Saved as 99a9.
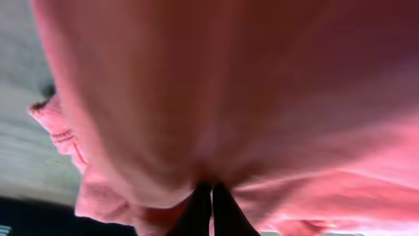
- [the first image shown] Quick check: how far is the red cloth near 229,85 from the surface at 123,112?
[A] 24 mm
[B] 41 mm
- B
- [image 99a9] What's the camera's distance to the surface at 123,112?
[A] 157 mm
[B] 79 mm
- B
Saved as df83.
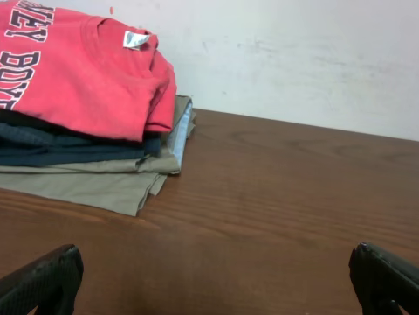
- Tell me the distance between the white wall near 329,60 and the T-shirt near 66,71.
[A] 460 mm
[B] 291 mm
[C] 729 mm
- A
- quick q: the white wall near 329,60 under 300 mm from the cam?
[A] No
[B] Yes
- A
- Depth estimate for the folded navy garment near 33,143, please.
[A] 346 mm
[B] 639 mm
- A
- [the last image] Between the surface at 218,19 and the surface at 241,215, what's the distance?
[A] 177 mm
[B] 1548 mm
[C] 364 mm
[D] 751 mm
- C
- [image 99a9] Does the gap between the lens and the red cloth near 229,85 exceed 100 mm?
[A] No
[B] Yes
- A
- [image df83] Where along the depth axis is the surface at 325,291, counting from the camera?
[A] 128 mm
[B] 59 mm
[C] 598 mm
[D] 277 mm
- D
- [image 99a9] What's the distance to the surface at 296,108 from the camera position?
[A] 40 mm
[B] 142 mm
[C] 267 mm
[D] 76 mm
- D
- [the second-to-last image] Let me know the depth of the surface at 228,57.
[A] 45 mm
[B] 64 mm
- B
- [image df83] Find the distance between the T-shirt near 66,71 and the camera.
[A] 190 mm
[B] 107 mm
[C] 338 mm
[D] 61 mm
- C
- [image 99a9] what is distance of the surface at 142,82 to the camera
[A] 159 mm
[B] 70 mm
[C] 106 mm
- B
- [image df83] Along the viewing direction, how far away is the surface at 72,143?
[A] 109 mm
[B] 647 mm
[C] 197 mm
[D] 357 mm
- D
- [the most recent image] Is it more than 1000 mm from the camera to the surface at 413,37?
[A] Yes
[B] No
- B
